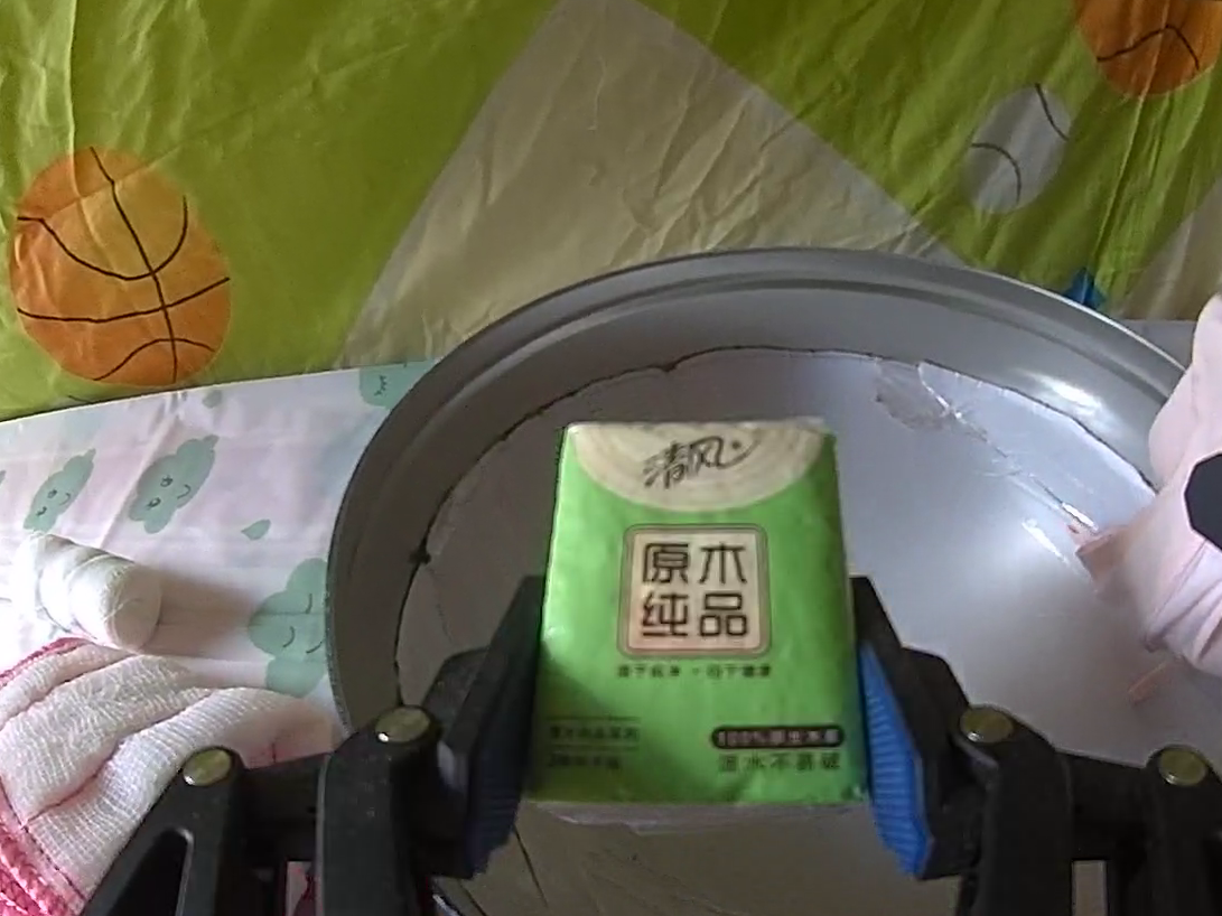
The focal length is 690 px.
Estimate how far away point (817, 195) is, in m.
0.316
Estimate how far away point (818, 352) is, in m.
0.299
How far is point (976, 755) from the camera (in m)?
0.072
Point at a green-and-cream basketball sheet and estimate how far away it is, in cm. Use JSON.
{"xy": [263, 17], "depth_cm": 19.4}
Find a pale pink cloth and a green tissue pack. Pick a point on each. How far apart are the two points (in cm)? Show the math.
Pale pink cloth: pixel (1184, 594), depth ≈ 12.8 cm
Green tissue pack: pixel (699, 660), depth ≈ 9.5 cm
Difference in the image plane ≈ 11.5 cm
Depth difference = 12.8 - 9.5 = 3.3 cm
Total distance = √(difference in the image plane² + depth difference²) = √(11.5² + 3.3²) = 12.0 cm
